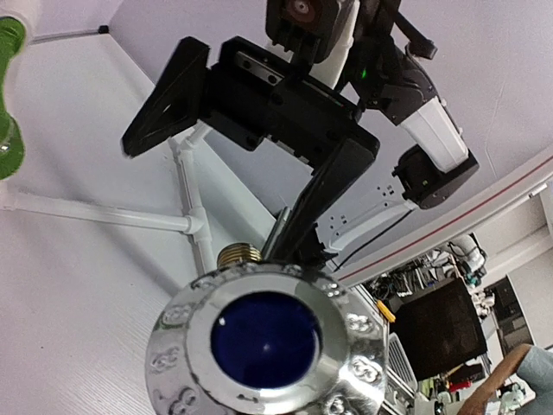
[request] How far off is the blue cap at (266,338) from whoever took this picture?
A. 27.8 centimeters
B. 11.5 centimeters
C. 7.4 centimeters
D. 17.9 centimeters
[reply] C.
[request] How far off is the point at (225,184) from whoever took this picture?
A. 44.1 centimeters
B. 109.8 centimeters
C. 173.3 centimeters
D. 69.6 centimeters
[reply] D.
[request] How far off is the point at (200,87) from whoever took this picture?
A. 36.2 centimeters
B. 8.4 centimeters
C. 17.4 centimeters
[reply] C.
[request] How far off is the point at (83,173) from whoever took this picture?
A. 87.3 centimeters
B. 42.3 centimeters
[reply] B.
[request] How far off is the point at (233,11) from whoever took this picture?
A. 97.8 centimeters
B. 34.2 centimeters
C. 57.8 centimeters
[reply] C.
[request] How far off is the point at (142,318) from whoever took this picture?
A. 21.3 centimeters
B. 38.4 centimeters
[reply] B.
